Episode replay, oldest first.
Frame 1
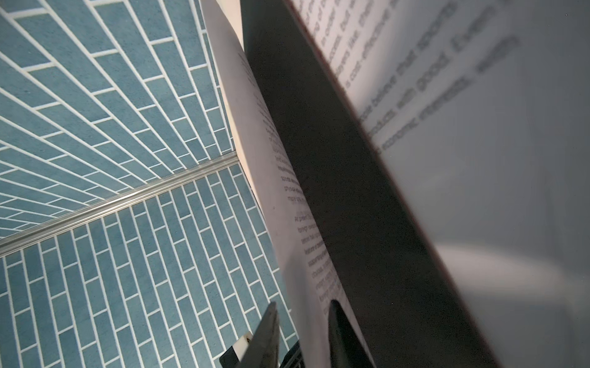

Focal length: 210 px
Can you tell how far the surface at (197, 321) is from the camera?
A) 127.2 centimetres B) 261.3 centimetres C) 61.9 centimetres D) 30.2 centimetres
C
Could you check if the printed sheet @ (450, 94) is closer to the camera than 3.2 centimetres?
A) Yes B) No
B
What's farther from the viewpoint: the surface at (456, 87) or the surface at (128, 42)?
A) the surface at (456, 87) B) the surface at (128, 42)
B
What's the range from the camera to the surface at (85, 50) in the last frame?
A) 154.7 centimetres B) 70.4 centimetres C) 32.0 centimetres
C
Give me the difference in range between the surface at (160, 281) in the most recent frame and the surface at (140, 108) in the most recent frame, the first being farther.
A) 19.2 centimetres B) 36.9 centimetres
A
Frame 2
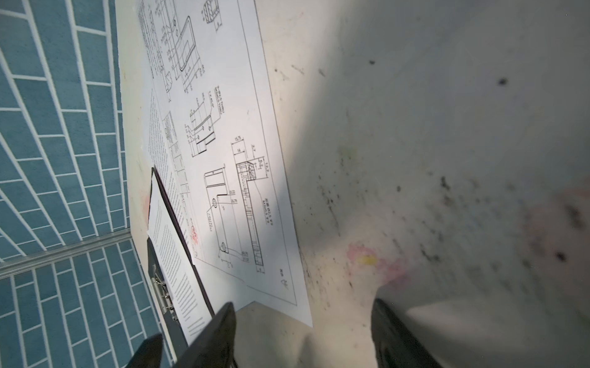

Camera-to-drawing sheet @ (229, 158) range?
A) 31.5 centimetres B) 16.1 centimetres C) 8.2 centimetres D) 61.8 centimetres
B
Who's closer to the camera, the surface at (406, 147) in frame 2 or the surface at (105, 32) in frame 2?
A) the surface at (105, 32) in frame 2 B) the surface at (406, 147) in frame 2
B
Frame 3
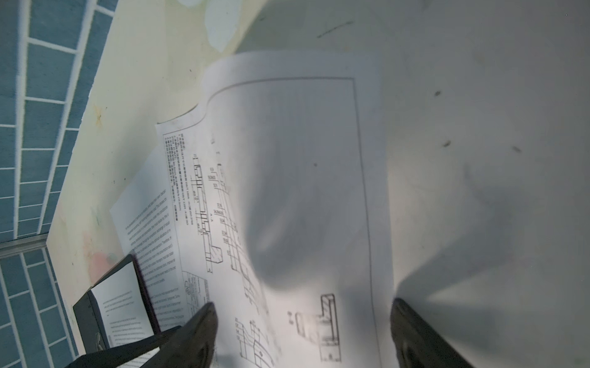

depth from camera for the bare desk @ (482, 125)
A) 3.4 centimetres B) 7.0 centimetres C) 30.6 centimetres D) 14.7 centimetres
B
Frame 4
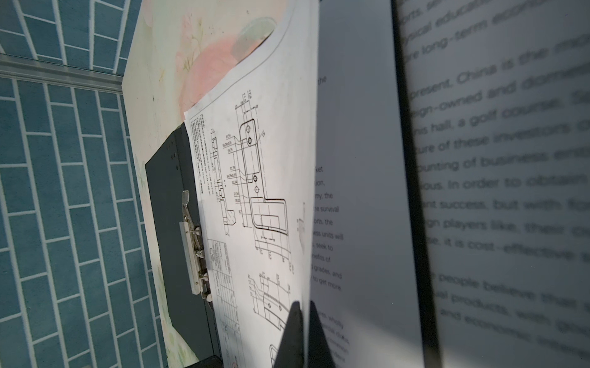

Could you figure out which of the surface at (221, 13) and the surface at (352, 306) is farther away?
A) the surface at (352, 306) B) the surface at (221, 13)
B
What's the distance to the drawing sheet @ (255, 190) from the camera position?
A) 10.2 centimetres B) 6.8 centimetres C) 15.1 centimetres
C
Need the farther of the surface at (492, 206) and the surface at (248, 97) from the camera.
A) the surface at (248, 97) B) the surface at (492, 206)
A
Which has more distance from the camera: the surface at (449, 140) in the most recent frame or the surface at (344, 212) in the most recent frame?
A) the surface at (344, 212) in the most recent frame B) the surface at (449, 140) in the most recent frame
A
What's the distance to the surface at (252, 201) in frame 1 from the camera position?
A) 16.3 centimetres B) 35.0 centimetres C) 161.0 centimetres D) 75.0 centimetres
D
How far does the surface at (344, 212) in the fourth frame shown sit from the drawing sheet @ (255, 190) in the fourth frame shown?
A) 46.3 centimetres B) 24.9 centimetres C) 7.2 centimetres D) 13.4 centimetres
C
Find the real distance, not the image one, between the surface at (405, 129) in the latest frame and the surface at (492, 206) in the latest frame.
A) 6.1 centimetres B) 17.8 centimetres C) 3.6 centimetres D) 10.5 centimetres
C
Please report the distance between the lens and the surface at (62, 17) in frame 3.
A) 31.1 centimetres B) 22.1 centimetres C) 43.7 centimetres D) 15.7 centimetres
B
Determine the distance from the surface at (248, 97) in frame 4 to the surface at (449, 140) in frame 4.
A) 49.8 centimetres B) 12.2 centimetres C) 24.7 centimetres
B
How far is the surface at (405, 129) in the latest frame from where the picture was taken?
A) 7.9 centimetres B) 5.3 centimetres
A
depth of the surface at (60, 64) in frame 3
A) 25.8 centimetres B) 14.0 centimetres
A
